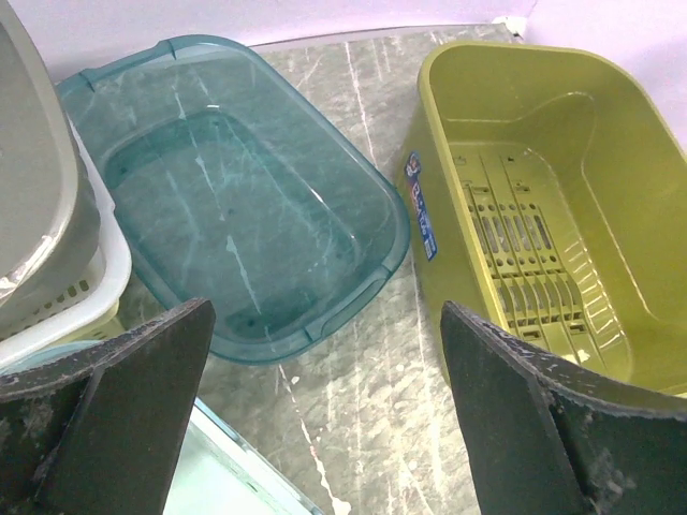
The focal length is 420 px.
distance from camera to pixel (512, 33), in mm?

771 millimetres

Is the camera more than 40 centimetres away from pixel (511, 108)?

yes

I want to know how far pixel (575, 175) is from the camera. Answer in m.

0.554 metres

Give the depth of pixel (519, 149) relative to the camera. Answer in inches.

23.3 inches

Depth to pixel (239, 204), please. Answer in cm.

49.4 centimetres

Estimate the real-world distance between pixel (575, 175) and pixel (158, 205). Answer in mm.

527 millimetres

